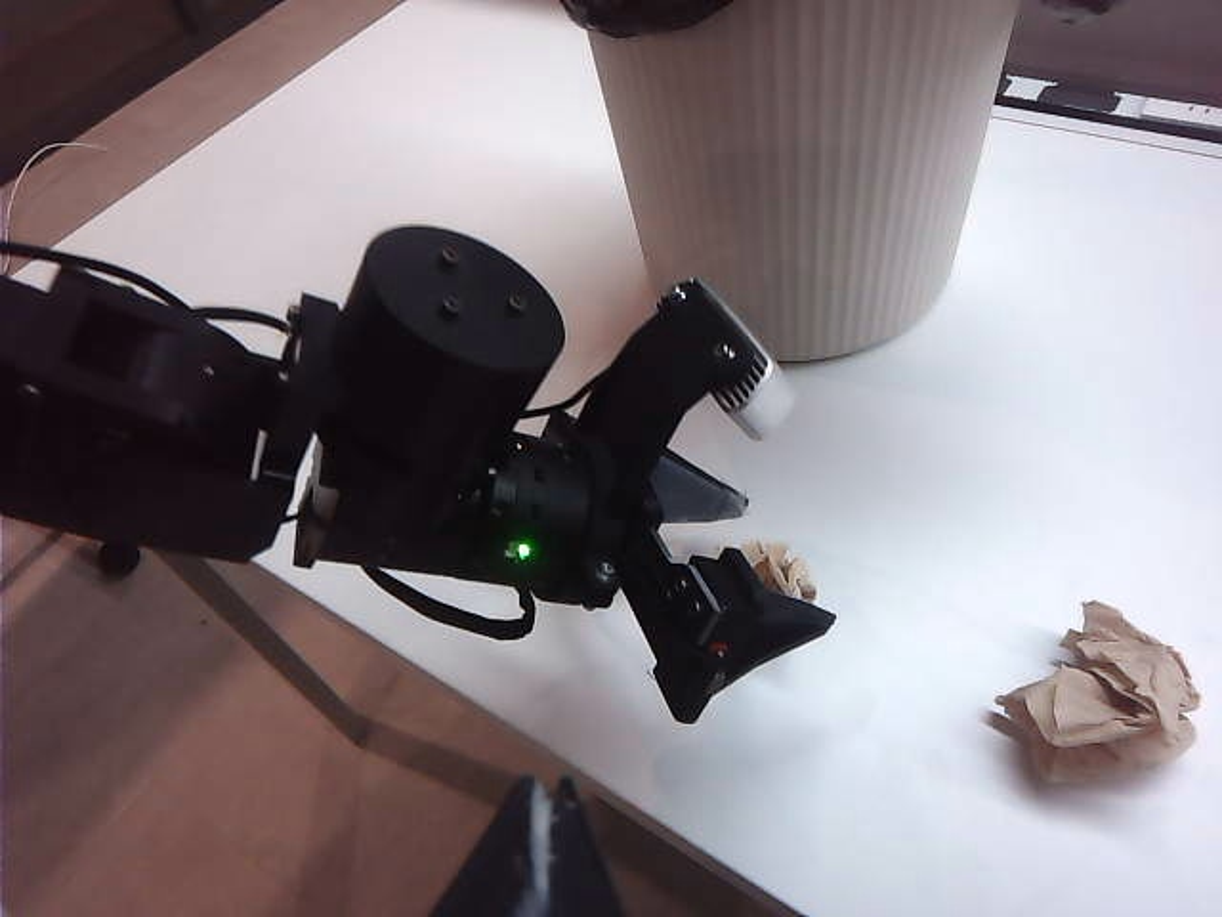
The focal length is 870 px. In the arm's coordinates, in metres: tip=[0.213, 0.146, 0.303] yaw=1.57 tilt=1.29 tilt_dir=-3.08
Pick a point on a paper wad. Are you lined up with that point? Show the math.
Paper wad: at (1104, 717)
Spot straight below the gripper: below the picture
Error right in the picture ≈ 0.143 m
Error up in the picture ≈ 0.116 m
Picture right, in the arm's axes = (cos(yaw), sin(yaw)) = (cos(1.57), sin(1.57)) = (0.001, 1.000)
Picture up, in the arm's axes = (-sin(yaw), cos(yaw)) = (-1.000, 0.001)
Move = error right · picture right + error up · picture up = 0.143 · (0.001, 1.000) + 0.116 · (-1.000, 0.001) = (-0.116, 0.143) m
Goal = tip + move = (0.213, 0.146) + (-0.116, 0.143) = (0.097, 0.289) m
Length of the move = √((-0.116)² + 0.143²) = 0.184 m
Lined up (within 0.02 m)? 0.184 ≥ 0.02, so no
